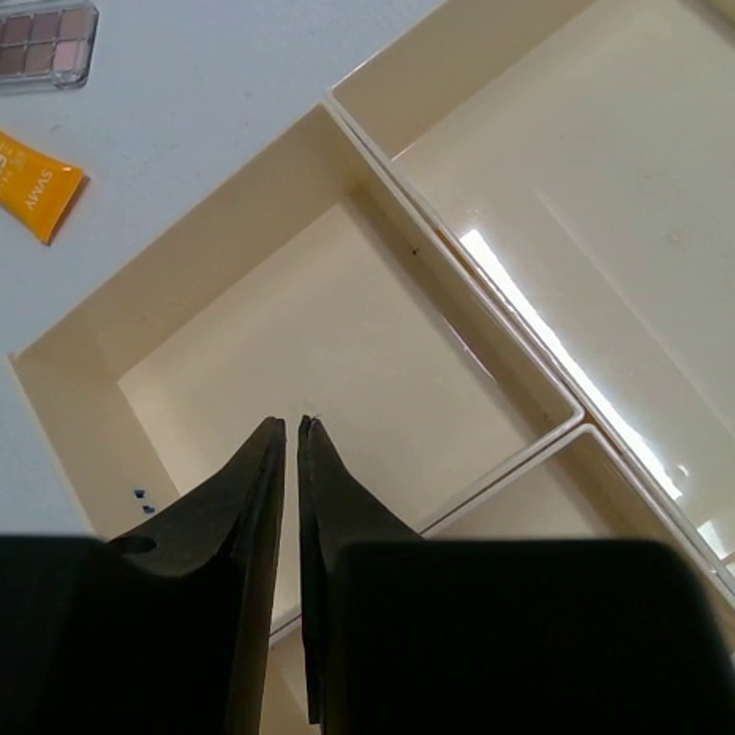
- If the robot must leave behind whichever item appears nearer the top of the photo, which of the palette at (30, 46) or the orange white-capped tube does it take?
- the orange white-capped tube
- Measuring the palette's sideways offset from the gripper along the camera's right-to-left axis, is it positive or negative?
- positive
